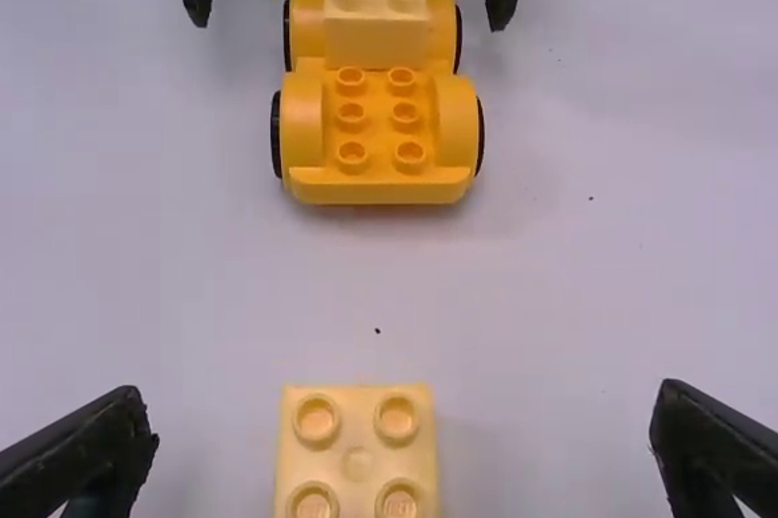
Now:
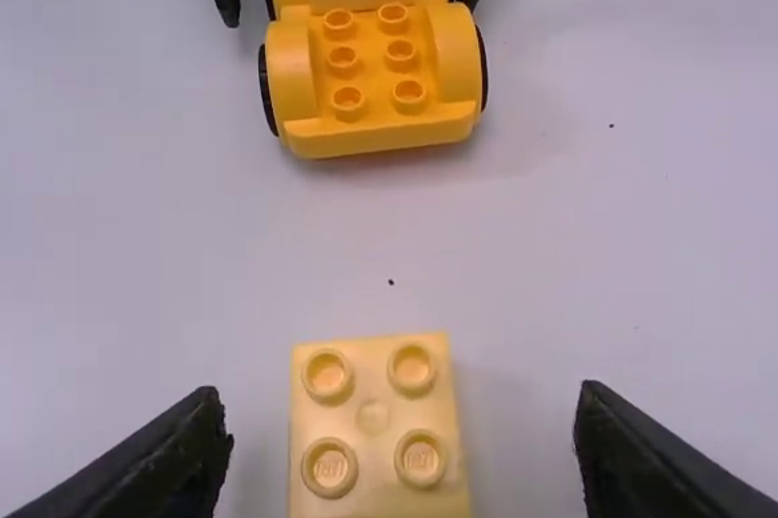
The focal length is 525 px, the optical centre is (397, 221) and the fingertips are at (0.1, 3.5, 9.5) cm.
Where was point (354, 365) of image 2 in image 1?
[342, 412]
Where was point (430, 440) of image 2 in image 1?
[410, 489]
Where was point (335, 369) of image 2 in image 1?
[323, 414]
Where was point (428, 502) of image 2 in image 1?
out of view
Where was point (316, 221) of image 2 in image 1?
[310, 266]
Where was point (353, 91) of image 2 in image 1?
[358, 146]
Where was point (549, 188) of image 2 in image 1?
[534, 253]
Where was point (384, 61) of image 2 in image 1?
[389, 121]
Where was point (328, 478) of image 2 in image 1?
out of view
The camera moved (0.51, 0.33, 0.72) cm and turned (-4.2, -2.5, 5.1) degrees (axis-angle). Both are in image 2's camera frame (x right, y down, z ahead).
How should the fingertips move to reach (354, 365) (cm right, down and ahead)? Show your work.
Match in image 1: (342, 412)
Lens distortion: small
With the camera's turn undone = (342, 412) rotated by (4.2, 2.5, -5.1) degrees = (381, 372)
Parallax in x = 381 - 354 = 27 px
Pixels from centre = 381 - 397 = -16 px
Depth = (focal length × move right - pixels from centre × move ahead) / parallax = (525 × 0.51 - (-16) × 0.72) / 27 = (267.75 - (-11.52)) / 27 = 279.27 / 27 = 10.3 cm
Right of the camera = (x - centre x) × depth / focal length = (354 - 397) × 10.3 / 525 = -0.8 cm
Down from the camera = (y - centre y) × depth / focal length = (365 - 221) × 10.3 / 525 = 2.8 cm
Offset = (right, down, depth) - fingertips = (-0.8, 2.8, 10.3) - (0.1, 3.5, 9.5) = (-0.9, -0.7, 0.8) cm
Between the fingers? maybe
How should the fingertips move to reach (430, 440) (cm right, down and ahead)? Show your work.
Match in image 1: (410, 489)
Lens distortion: small
With the camera's turn undone = (410, 489) rotated by (4.2, 2.5, -5.1) degrees = (454, 440)
Parallax in x = 454 - 430 = 24 px
Pixels from centre = 454 - 397 = 57 px
Depth = (focal length × move right - pixels from centre × move ahead) / parallax = (525 × 0.51 - 57 × 0.72) / 24 = (267.75 - 41.04) / 24 = 226.71 / 24 = 9.4 cm
Right of the camera = (x - centre x) × depth / focal length = (430 - 397) × 9.4 / 525 = 0.6 cm
Down from the camera = (y - centre y) × depth / focal length = (440 - 221) × 9.4 / 525 = 3.9 cm
Offset = (right, down, depth) - fingertips = (0.6, 3.9, 9.4) - (0.1, 3.5, 9.5) = (0.5, 0.4, -0.1) cm
Between the fingers? yes
